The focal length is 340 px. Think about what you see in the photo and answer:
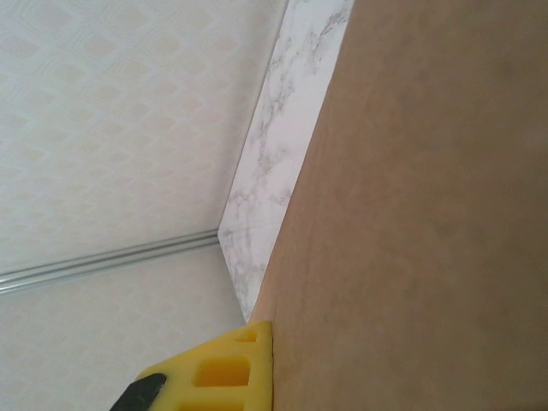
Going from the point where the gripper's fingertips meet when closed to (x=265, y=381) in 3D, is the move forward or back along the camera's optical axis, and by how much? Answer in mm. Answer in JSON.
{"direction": "back", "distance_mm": 30}

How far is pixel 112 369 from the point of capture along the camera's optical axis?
2.278ft

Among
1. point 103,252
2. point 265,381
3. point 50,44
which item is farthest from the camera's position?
point 103,252

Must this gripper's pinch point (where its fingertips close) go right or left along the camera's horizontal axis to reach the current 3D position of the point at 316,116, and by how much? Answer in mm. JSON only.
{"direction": "right", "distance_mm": 44}

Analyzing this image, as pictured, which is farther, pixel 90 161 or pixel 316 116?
pixel 90 161

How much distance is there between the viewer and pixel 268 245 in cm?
54.3

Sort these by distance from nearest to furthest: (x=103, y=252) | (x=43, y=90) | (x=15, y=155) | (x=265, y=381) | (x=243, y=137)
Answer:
(x=265, y=381), (x=43, y=90), (x=15, y=155), (x=243, y=137), (x=103, y=252)

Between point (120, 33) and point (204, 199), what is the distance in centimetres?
41.4

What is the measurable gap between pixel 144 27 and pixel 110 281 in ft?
2.003

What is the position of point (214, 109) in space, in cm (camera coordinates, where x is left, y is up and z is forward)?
(8.8, 14.8, 50.1)

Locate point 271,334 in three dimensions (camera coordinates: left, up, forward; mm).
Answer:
(1, -31, 83)

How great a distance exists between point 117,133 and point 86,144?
0.045 meters

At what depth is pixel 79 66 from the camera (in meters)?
0.364

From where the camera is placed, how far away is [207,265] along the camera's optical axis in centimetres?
86.7

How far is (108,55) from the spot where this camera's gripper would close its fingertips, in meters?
0.385

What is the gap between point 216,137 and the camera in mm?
561

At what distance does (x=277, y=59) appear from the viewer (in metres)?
0.401

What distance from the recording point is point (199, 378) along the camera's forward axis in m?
0.069

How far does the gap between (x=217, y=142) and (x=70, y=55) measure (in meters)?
0.257

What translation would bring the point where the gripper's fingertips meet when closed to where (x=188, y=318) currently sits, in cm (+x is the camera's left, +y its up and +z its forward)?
(20.0, -22.1, 69.5)

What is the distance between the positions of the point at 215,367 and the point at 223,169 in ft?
1.970

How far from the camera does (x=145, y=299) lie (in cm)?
78.4

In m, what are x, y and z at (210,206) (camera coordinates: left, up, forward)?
(0.146, 0.004, 0.774)

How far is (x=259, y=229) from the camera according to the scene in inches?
22.29

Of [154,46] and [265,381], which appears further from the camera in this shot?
[154,46]

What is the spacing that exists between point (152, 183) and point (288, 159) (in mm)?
298
